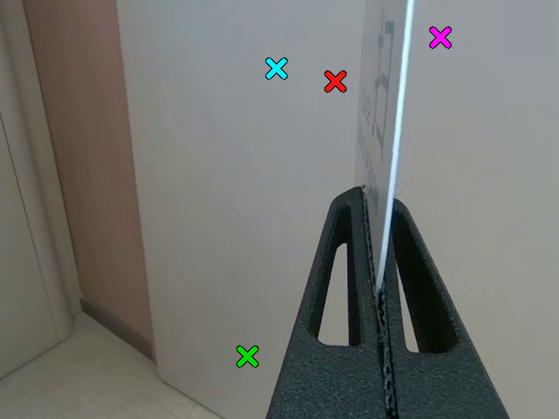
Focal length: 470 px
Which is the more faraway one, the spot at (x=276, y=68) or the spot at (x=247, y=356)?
the spot at (x=247, y=356)
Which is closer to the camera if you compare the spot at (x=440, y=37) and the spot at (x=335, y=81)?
the spot at (x=440, y=37)
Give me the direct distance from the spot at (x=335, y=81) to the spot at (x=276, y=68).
3.3 inches
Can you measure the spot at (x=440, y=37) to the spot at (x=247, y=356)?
25.0 inches
